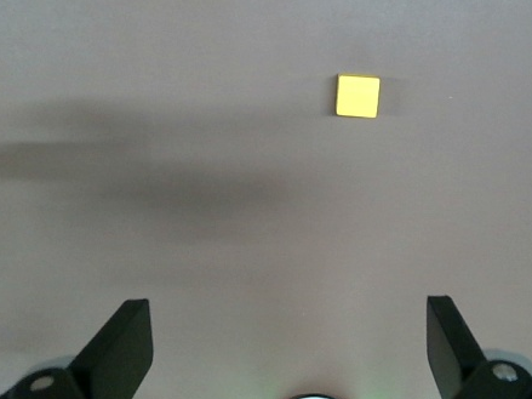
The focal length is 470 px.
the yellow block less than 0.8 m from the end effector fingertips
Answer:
yep
